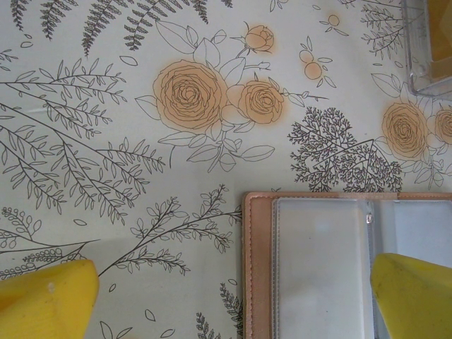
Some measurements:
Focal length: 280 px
From the fingertips, the distance to the card holder located at [311, 244] comes to 7.8cm.
